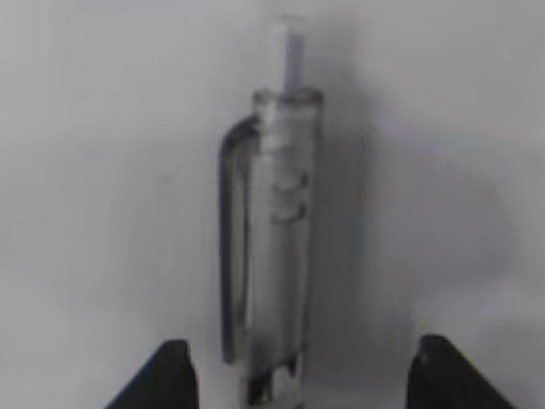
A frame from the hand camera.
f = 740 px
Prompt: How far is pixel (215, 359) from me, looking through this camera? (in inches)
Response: 5.3 inches.

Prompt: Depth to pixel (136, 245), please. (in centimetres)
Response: 13.1 centimetres.

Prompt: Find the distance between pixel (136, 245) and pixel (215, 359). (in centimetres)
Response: 2.5 centimetres.

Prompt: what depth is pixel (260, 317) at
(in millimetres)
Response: 122 millimetres.

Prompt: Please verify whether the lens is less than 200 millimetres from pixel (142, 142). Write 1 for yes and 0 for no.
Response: 1

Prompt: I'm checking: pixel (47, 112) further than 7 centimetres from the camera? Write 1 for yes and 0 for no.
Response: 1

